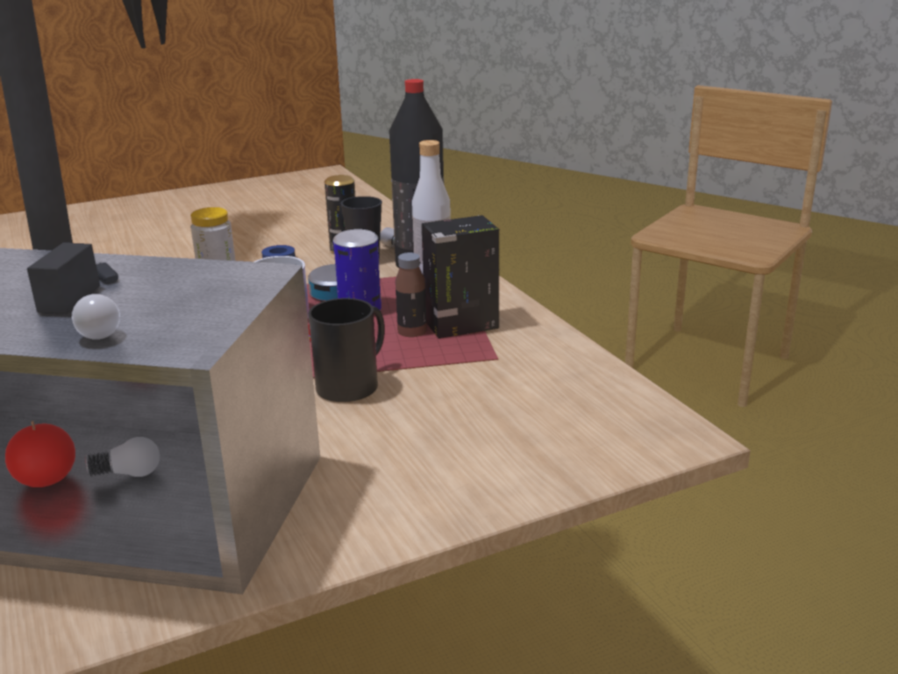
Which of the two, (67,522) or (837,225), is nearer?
(67,522)

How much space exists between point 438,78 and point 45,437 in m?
4.769

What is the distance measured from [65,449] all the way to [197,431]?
0.508 feet

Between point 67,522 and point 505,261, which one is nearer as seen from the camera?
point 67,522

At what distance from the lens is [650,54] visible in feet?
15.295

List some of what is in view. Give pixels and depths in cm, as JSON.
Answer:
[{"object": "bulb", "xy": [125, 459], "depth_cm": 101.3}, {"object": "bottle", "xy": [410, 297], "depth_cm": 134.3}]

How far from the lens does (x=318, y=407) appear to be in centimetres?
119.9

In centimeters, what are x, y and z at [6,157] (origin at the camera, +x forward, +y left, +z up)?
(189.0, 88.6, 35.9)

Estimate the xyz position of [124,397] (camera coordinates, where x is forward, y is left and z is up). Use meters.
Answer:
(1.112, 0.382, -0.072)

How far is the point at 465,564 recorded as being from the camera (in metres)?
2.230

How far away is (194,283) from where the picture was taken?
95.5cm

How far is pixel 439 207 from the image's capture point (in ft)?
4.846

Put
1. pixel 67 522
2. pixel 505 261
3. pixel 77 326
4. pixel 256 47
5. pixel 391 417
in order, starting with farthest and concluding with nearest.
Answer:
pixel 505 261, pixel 256 47, pixel 391 417, pixel 67 522, pixel 77 326

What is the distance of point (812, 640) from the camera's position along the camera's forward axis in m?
1.990

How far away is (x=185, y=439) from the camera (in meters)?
1.105

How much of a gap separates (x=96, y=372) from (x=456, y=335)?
0.645 m

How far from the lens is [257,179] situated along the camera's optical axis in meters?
2.117

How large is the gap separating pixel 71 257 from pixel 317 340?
1.157 feet
